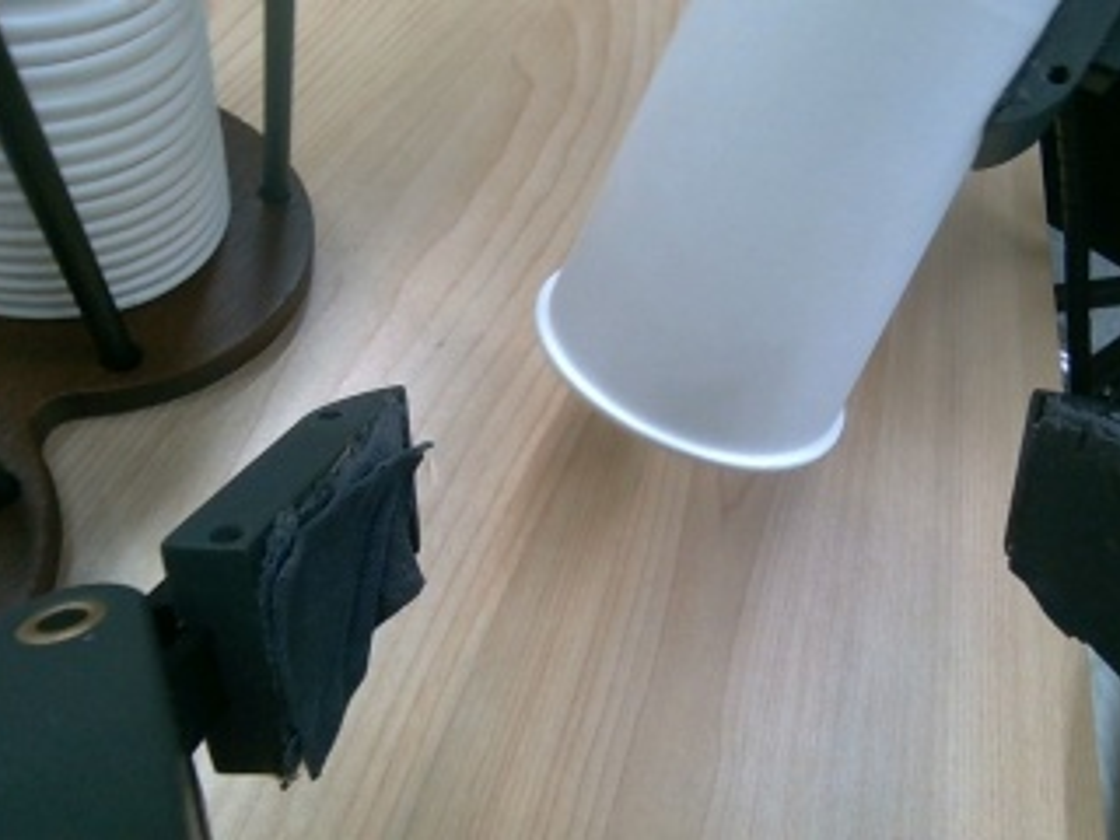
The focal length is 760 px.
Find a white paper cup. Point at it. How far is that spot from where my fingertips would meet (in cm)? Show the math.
Where the fingertips would meet: at (702, 470), depth: about 11.4 cm
White paper cup: at (799, 148), depth: about 12.8 cm
Ahead = object depth - fingertip depth = 12.8 - 11.4 = 1.4 cm
Right of the fingertips: about 1.8 cm
Down from the fingertips: about -5.3 cm
Total distance = sqrt(ahead^2 + right^2 + down^2) = sqrt(1.4^2 + 1.8^2 + (-5.3)^2) = 5.8 cm
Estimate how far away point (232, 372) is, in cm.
19.2
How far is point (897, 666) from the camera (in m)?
0.213
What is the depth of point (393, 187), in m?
0.243
